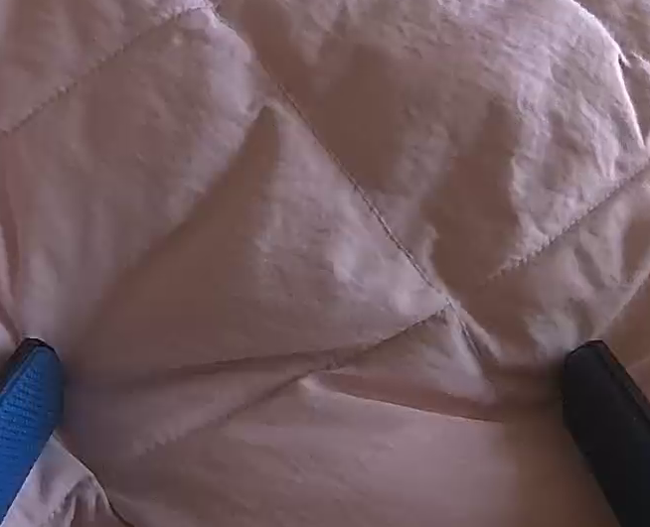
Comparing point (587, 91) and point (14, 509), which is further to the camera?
point (587, 91)

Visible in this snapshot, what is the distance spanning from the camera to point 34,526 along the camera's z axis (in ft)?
0.283

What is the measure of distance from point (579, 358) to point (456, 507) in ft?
0.107

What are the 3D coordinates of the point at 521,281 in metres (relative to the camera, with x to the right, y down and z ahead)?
(0.033, 0.004, 0.100)

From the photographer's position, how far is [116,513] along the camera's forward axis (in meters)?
0.092

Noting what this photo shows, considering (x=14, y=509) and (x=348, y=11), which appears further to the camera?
(x=348, y=11)

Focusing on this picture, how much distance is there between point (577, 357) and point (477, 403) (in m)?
0.019

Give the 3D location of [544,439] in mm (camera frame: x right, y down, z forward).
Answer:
(37, 31, 97)

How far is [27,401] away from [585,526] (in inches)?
3.59

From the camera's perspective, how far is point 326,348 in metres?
0.096

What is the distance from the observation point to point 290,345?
0.095 meters

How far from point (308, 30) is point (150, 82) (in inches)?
1.17

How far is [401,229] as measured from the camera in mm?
101

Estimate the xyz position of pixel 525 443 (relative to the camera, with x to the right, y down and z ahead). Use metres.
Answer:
(0.033, 0.031, 0.096)

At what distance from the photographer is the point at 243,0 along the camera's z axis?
0.104 meters

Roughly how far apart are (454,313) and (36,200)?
7.3cm

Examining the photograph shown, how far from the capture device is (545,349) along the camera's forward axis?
10.0 centimetres

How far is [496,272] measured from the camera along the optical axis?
0.100m

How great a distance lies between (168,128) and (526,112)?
6.3 centimetres

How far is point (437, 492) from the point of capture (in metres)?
0.090
